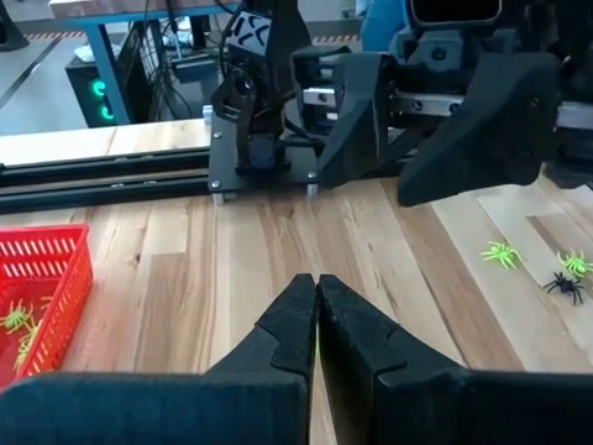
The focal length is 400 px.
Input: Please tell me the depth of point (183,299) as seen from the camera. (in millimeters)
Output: 354 millimeters
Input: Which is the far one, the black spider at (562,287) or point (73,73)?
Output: Point (73,73)
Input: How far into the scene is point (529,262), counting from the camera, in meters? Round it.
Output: 0.38 meters
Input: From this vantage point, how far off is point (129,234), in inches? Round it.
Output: 17 inches
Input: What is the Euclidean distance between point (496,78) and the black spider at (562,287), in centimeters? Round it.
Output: 27 centimeters
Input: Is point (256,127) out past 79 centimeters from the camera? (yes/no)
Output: No
